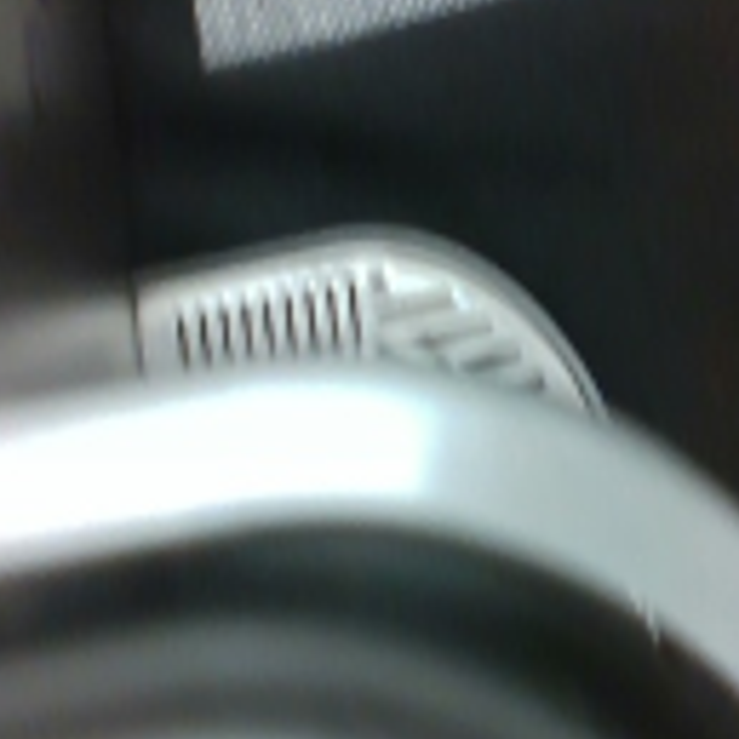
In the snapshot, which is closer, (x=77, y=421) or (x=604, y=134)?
(x=77, y=421)

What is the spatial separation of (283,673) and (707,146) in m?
0.315

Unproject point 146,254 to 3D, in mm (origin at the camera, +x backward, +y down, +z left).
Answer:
(-387, -21, 61)

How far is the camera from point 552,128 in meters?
0.389

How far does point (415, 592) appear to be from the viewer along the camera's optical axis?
0.099 meters

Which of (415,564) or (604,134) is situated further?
(604,134)

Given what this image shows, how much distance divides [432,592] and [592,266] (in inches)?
11.69

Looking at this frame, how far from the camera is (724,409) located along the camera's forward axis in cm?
38.9

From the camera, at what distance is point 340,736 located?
0.089 meters

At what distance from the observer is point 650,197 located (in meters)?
0.388

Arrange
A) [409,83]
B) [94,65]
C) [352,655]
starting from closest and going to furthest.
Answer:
[352,655]
[94,65]
[409,83]

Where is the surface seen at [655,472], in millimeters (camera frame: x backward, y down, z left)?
(-99, 5, -20)

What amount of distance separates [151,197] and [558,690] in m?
0.306

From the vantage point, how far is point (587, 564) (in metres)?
0.099

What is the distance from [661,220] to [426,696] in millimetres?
309

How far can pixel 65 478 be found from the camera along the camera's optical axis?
0.102 metres

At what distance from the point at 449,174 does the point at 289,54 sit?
0.049 m

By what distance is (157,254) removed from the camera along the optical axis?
0.387 meters

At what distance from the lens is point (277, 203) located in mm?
391

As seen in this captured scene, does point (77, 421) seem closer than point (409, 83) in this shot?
Yes

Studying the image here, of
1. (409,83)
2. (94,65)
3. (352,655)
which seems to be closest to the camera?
(352,655)

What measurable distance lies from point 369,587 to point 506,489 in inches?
0.43

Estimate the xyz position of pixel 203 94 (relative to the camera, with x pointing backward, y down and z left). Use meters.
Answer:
(-0.391, -0.050, 0.046)
